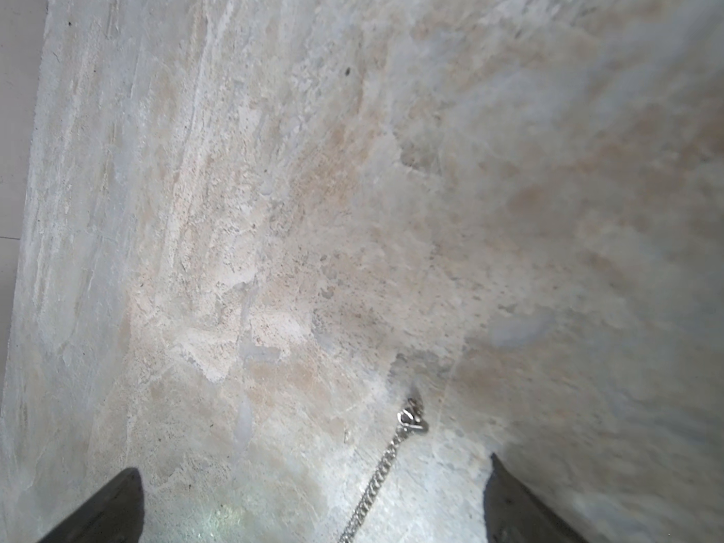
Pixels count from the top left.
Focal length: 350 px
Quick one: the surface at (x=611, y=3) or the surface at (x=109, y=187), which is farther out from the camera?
the surface at (x=109, y=187)

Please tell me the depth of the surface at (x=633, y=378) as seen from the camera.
0.091 meters

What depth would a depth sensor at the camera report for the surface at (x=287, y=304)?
0.141 meters

